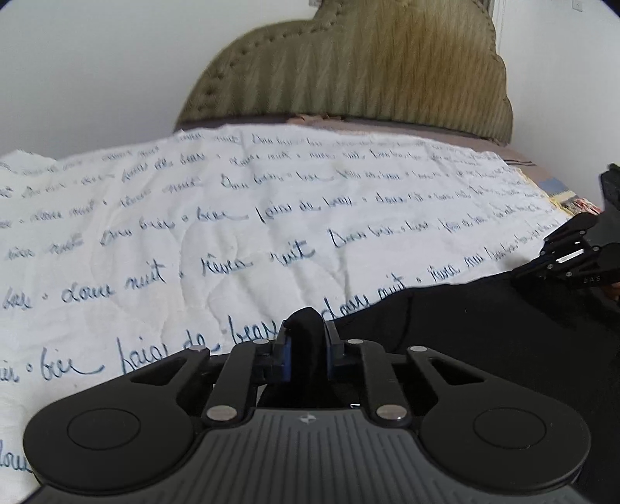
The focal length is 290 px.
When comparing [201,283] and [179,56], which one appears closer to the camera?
[201,283]

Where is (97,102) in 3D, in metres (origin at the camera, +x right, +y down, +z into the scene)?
(-0.589, -0.439, 0.566)

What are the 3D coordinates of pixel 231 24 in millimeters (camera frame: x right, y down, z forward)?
(-218, -673, 610)

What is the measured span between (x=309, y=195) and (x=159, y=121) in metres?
0.663

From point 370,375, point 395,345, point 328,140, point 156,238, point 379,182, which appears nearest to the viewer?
point 370,375

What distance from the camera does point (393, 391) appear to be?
68mm

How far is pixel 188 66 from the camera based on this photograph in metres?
0.640

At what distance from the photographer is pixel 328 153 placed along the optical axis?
43.6 cm

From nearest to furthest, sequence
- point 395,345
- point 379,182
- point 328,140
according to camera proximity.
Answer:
point 395,345 < point 379,182 < point 328,140

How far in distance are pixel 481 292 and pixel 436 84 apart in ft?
4.014

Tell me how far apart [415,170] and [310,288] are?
0.355 metres

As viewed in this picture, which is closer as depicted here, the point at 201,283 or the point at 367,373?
the point at 367,373

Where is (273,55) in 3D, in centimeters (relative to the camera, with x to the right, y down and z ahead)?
(-10.1, -60.0, 70.0)

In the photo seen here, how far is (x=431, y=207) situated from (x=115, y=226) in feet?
1.241

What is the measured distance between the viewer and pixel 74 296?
0.169 m

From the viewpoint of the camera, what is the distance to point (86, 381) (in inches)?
4.96

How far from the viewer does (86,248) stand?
0.207 metres

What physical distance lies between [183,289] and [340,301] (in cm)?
11.7

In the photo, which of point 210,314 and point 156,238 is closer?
point 210,314

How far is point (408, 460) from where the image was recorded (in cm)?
4.4

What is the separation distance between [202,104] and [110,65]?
1.032ft

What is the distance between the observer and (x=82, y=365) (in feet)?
0.434

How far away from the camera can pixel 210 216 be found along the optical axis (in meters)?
0.267
